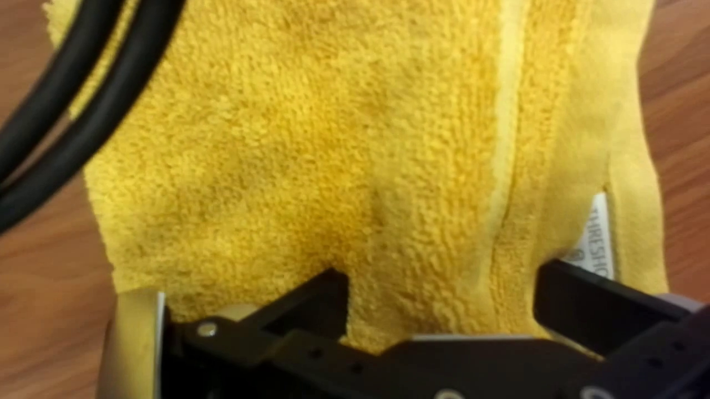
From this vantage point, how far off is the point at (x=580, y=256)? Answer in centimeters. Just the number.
13.3

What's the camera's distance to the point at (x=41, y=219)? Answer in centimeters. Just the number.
13.7

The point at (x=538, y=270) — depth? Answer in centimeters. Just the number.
13.0

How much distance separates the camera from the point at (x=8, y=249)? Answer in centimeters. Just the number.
13.5

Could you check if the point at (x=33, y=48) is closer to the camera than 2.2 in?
No.

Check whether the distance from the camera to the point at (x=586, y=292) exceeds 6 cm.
Yes.

